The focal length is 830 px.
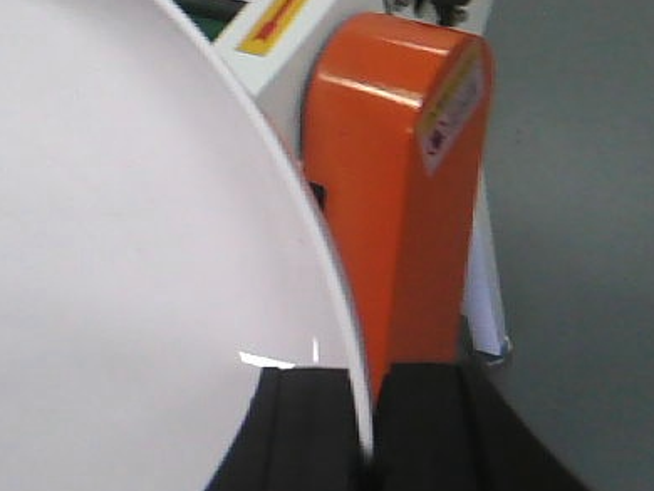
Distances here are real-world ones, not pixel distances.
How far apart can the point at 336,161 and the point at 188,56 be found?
430 mm

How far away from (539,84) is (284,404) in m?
1.570

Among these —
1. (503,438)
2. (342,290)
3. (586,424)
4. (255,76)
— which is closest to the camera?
(503,438)

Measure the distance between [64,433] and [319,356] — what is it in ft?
0.184

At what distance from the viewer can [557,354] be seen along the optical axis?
1278mm

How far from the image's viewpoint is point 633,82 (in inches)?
60.38

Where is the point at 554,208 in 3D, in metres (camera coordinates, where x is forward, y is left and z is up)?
(1.434, -0.399, 0.064)

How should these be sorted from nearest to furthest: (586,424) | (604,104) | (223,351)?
(223,351) < (586,424) < (604,104)

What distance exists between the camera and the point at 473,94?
0.542 metres

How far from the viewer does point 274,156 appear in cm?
13.5

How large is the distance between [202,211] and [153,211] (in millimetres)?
10

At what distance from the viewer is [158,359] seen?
15.8cm

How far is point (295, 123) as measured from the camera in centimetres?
57.3

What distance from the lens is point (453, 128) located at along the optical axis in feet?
1.746

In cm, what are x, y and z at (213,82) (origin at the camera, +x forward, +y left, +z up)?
(14.0, 1.9, 2.7)

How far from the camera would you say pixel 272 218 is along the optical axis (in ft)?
0.472

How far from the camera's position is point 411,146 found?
1.645 feet

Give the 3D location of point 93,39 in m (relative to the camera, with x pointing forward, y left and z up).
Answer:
(0.149, 0.042, 0.037)

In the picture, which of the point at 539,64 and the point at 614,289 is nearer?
the point at 614,289

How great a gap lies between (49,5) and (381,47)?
1.391 feet

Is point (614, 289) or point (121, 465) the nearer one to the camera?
point (121, 465)

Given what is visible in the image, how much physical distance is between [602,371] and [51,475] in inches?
46.68

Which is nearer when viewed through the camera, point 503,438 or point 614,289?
point 503,438
